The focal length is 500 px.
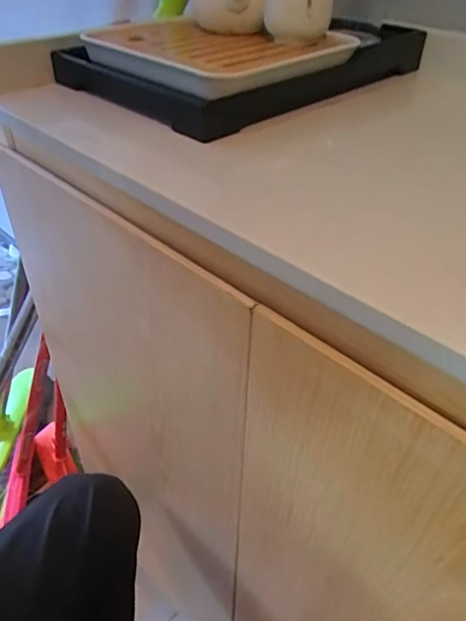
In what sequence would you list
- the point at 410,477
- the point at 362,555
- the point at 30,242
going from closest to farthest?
the point at 410,477 → the point at 362,555 → the point at 30,242

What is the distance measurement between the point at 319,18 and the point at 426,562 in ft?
1.488

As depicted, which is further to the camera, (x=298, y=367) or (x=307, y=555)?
(x=307, y=555)

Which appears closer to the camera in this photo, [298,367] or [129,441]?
[298,367]

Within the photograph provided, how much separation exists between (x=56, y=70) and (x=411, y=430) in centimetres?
46.1

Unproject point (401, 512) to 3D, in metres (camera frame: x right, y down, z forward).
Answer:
(0.095, 0.114, 0.282)

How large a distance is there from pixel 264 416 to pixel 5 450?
3.080 ft

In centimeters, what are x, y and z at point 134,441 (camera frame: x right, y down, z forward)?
(-17.4, 23.3, 88.6)

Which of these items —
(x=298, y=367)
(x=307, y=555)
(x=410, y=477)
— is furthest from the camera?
(x=307, y=555)

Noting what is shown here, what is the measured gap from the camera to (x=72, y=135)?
0.524 meters

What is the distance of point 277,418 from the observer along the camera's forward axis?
337 mm

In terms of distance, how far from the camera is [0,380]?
73.5cm

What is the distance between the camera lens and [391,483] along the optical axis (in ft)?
0.912

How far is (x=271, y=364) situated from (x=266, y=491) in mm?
136

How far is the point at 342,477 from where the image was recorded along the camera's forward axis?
30.5cm

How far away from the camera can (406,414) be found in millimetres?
245

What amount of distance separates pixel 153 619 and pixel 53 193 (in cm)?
73.7

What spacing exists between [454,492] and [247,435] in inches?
6.47

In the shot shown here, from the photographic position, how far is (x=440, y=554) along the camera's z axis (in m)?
0.273

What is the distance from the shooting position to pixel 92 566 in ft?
1.670

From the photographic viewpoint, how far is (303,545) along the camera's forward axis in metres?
0.389

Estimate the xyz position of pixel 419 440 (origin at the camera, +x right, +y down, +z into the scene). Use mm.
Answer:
(92, 64, 246)

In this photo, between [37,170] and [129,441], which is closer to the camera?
[37,170]
